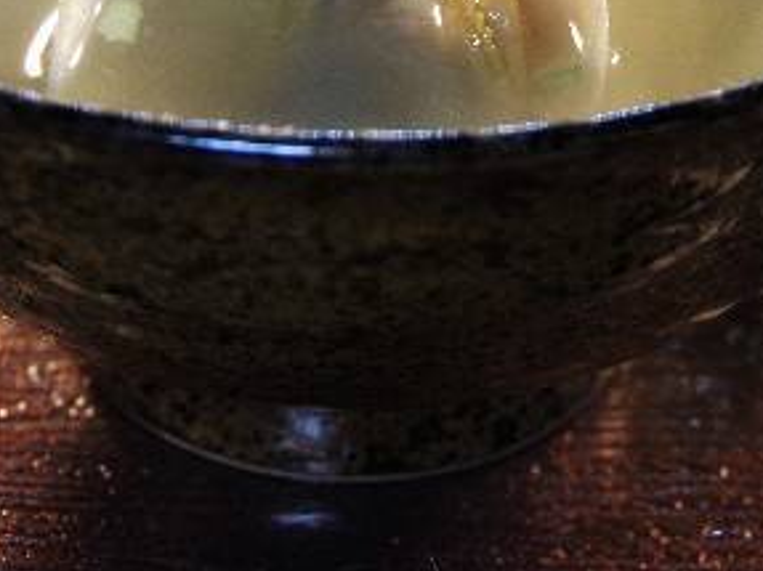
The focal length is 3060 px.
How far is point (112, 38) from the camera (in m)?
0.266
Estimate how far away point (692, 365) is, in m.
0.288
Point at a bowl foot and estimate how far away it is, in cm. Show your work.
Position in the image: (349, 428)
Edge pixels: (110, 397), (562, 423)
Size in pixels = sqrt((562 - 110)^2 + (423 - 397)^2) = 453 px
Physical size ≈ 4.1 cm
Distance = focal length * physical size / size in pixels = 3060 * 4.1 / 453 = 27.7 cm
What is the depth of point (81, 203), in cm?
23.3
